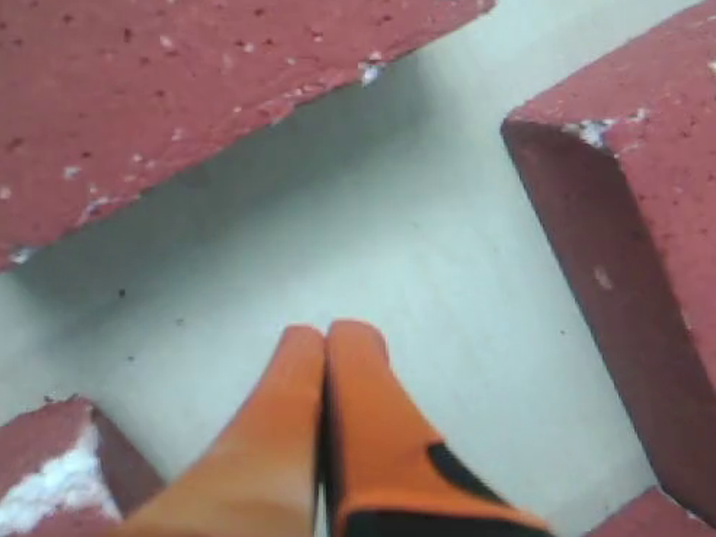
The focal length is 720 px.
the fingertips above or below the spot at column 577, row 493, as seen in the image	above
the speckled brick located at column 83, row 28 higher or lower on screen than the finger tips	higher
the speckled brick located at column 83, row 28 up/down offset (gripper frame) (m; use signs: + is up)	0.055
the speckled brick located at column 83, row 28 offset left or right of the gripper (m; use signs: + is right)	-0.041
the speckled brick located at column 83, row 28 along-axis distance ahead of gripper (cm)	2.0
